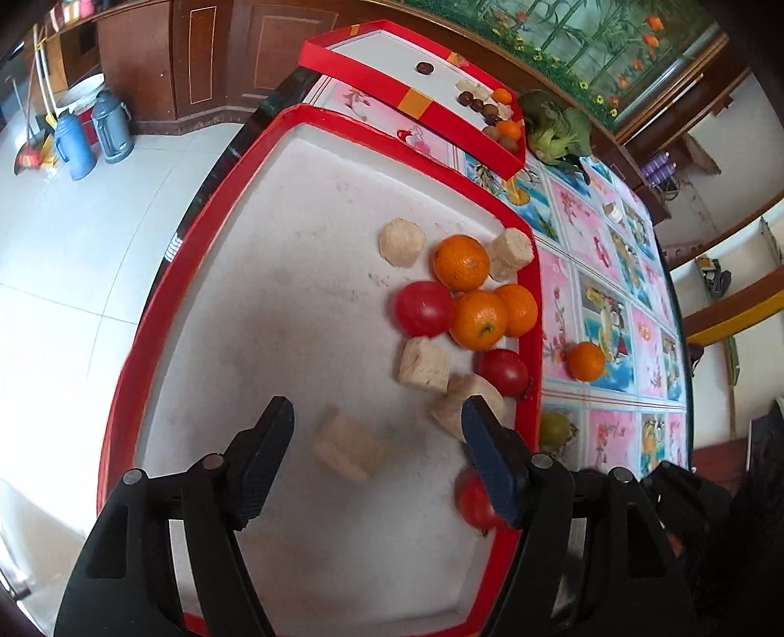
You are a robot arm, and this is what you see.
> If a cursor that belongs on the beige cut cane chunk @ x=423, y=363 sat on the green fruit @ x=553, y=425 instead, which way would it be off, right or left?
right
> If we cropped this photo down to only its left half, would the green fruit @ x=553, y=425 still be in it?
no
